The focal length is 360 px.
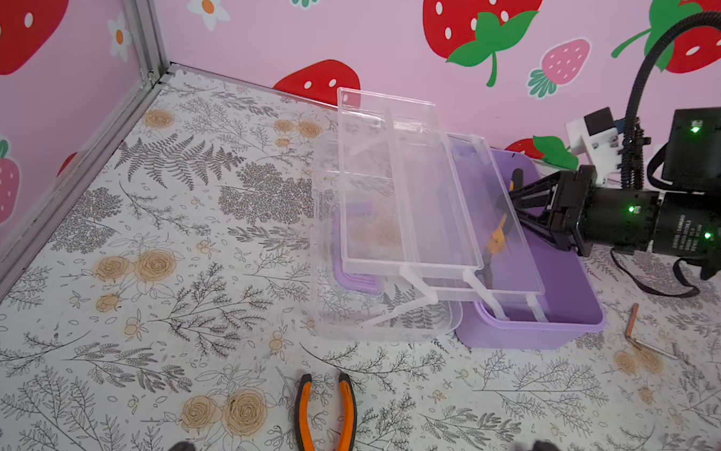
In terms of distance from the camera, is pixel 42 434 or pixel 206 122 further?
pixel 206 122

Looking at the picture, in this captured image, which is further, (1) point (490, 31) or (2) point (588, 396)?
(1) point (490, 31)

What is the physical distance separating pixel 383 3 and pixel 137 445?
1.945 feet

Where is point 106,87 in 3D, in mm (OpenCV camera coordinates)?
(-375, -187, 550)

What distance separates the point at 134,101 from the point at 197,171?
0.652 feet

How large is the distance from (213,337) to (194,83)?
16.32 inches

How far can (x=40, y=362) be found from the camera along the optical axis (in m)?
0.312

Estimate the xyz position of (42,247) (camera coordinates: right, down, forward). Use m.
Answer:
(-0.336, 0.023, 0.381)

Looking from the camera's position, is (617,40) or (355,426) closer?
(355,426)

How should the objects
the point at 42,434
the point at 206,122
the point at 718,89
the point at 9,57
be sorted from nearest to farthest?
the point at 42,434, the point at 9,57, the point at 206,122, the point at 718,89

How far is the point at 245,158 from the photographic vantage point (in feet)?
1.702

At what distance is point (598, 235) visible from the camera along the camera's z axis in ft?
1.206

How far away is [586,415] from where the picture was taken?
0.381 metres

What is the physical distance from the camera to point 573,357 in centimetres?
42.4

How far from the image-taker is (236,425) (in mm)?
312

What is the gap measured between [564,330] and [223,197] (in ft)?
1.400

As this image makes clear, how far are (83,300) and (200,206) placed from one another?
6.04 inches

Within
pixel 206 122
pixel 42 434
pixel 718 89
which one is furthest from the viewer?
pixel 718 89

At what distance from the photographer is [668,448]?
37.6 cm

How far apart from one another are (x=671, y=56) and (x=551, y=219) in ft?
1.312

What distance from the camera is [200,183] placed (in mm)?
475

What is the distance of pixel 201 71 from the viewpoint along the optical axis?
2.075 ft

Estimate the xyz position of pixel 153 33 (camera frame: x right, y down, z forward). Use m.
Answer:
(-0.331, -0.284, 0.604)
